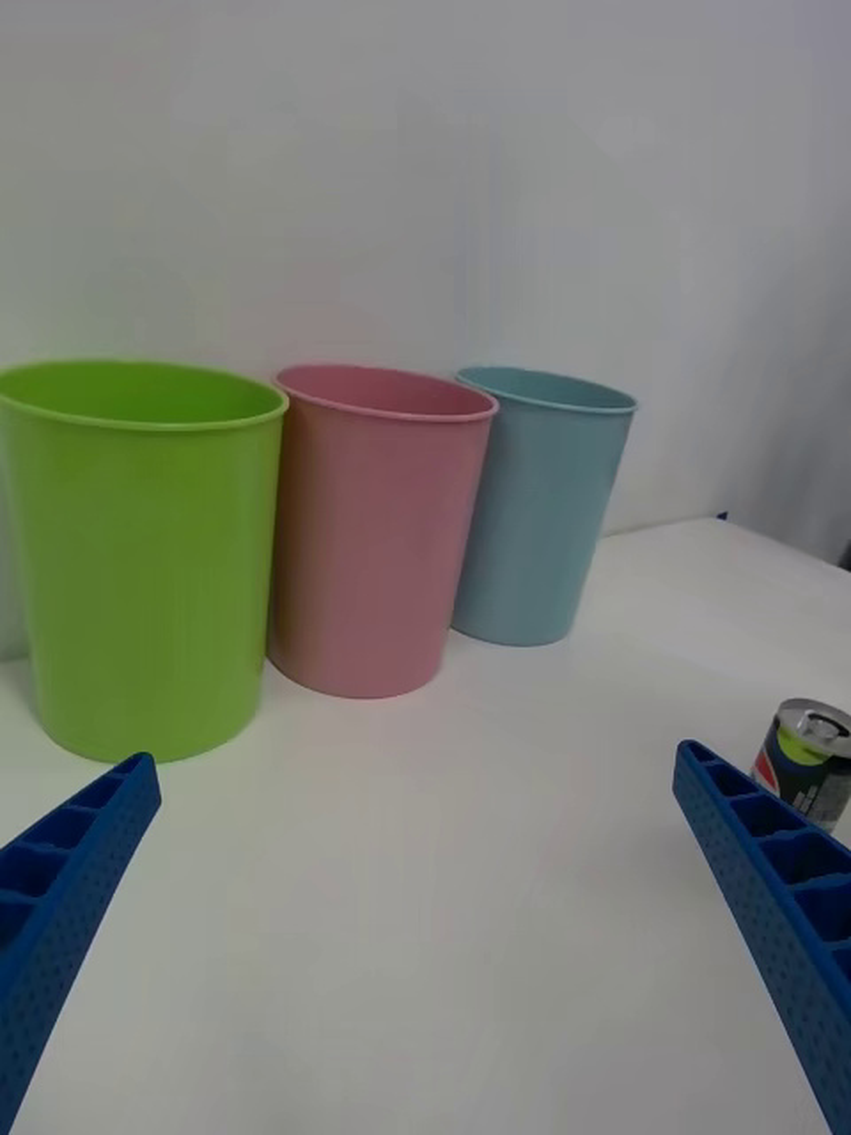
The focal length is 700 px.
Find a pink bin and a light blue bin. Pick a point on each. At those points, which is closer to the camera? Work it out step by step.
Pink bin: at (373, 499), depth ≈ 46.8 cm
Light blue bin: at (550, 463), depth ≈ 56.8 cm
Comparison: 46.8 < 56.8
Answer: pink bin
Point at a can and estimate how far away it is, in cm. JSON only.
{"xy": [805, 754], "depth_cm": 38.1}
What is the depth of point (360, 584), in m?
0.499
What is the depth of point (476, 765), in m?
0.487
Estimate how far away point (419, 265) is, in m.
0.598
